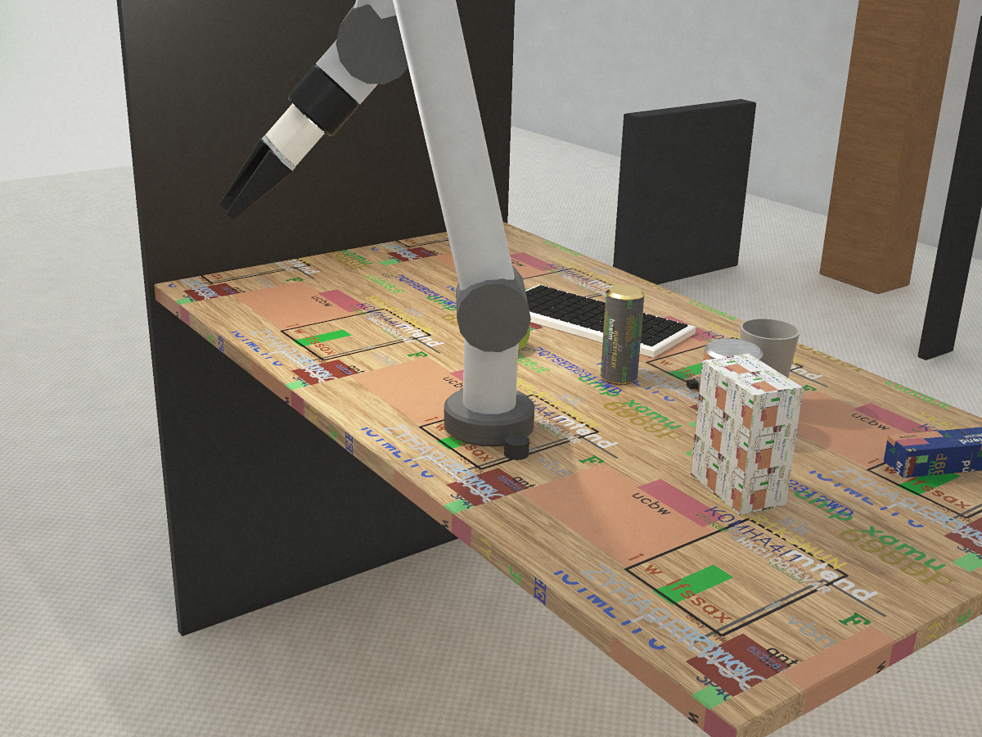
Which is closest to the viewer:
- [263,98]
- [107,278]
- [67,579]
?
[263,98]

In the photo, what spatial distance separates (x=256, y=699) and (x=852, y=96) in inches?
120.80

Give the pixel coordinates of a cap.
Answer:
(516,446)

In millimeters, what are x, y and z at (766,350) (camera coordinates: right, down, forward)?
(359, -24, 1518)

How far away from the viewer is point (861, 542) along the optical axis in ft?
4.177

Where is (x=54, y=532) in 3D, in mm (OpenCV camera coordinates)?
(-973, 366, 2595)

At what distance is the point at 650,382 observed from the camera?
1654mm

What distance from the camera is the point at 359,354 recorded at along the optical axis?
67.84 inches

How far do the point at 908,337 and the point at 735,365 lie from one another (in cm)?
272.4

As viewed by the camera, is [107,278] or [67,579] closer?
[67,579]

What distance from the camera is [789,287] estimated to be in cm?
425.7

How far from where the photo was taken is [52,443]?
117.58 inches

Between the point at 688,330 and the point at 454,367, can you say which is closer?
the point at 454,367

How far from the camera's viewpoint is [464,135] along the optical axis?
1326mm

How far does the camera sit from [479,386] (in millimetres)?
1453

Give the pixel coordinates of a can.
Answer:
(622, 334)

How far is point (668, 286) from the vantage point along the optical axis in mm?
4239

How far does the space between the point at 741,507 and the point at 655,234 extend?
292.3 centimetres

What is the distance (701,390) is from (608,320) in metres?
0.286
